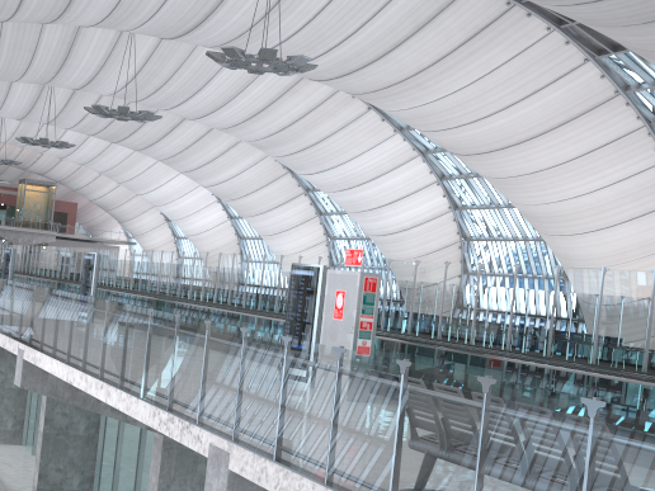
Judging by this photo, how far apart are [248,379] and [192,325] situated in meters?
1.69

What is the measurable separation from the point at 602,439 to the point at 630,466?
239mm

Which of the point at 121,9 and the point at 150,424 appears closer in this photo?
the point at 150,424

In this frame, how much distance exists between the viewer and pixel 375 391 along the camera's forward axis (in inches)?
316

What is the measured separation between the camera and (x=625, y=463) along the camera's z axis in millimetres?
5722

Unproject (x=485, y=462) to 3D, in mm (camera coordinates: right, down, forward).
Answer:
(927, 1285, 6755)

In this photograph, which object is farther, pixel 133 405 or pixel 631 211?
pixel 631 211

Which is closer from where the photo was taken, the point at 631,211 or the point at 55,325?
the point at 55,325

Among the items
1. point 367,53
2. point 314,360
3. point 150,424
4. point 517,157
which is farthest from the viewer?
point 517,157

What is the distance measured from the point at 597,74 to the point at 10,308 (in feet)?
110

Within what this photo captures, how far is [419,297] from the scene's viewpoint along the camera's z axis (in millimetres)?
19729

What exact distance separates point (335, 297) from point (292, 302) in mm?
1452

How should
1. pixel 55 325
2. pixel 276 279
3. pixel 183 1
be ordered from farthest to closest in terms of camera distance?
pixel 183 1 → pixel 276 279 → pixel 55 325

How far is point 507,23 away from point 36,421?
959 inches

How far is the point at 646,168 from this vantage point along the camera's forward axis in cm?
5204

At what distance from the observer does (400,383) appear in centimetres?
773

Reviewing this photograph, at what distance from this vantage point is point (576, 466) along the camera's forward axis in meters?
6.03

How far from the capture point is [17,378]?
19.6 meters

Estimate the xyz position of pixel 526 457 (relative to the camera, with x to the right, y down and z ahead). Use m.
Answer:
(1.10, 1.19, 6.42)

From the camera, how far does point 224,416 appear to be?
10527mm

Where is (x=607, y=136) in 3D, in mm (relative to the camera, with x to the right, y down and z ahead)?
(12181, -4764, 51103)

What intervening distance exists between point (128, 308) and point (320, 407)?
5551 mm

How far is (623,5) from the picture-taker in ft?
117
